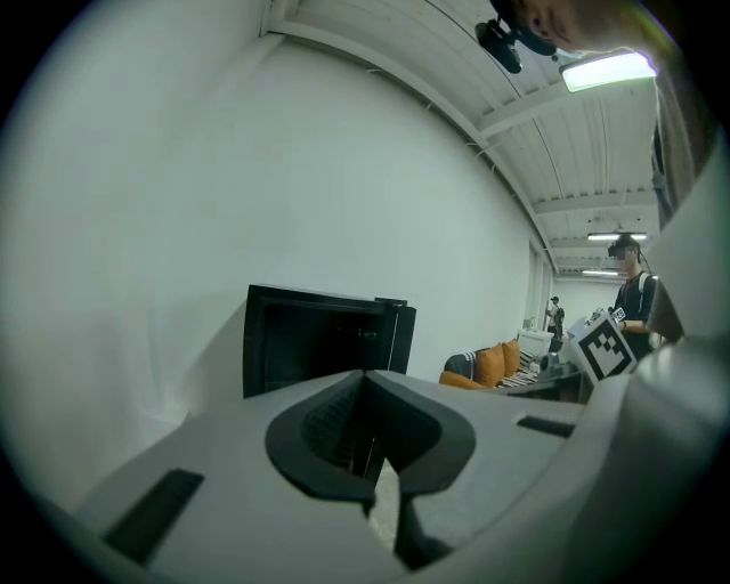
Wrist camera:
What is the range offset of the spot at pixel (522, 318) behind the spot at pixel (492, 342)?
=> 61.6 cm
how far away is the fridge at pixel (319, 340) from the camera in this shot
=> 68.1 cm
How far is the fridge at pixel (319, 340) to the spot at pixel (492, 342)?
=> 192.2 cm
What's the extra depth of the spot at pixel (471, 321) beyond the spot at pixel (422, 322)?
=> 29.5 cm
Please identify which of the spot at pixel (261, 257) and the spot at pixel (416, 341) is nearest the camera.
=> the spot at pixel (261, 257)
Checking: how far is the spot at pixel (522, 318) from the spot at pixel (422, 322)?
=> 256.3 cm
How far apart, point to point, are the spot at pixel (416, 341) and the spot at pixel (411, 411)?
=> 108.8 cm
